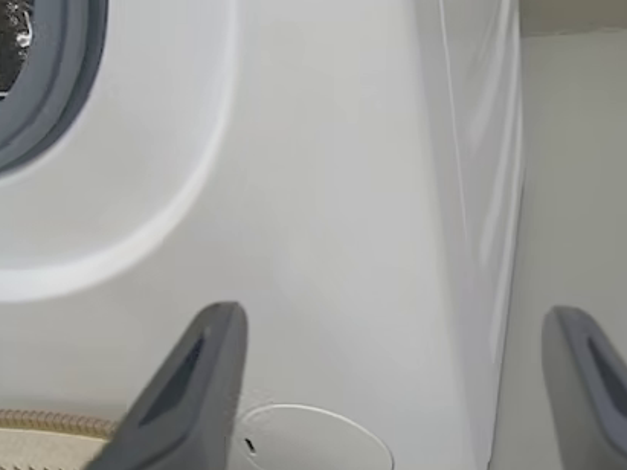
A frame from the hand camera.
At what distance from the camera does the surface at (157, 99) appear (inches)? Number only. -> 13.9
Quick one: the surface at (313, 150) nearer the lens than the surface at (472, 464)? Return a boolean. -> True
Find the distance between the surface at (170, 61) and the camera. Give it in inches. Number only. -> 13.2
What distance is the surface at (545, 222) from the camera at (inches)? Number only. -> 28.4
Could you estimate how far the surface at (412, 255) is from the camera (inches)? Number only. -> 13.7
